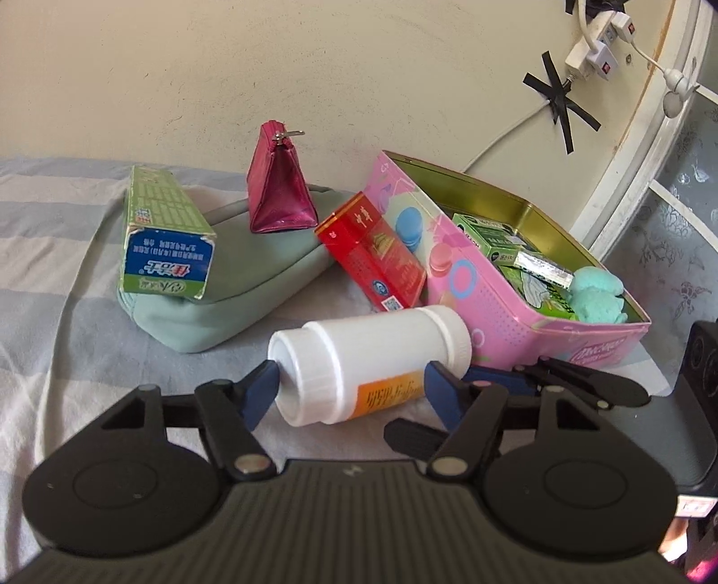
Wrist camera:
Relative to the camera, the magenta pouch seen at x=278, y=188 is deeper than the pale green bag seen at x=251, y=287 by 5.7 cm.
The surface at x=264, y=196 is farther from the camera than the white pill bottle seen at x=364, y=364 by 8.8 cm.
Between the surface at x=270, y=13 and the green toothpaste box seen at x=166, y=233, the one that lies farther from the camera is the surface at x=270, y=13.
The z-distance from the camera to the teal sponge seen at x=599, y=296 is 31.0 cm.
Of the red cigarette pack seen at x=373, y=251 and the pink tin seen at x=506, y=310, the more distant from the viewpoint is the red cigarette pack.
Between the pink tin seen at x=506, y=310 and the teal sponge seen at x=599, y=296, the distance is 22.3 cm.
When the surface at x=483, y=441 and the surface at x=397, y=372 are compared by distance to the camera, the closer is the surface at x=483, y=441.
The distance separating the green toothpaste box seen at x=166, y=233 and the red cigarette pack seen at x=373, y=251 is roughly 14.1 cm.
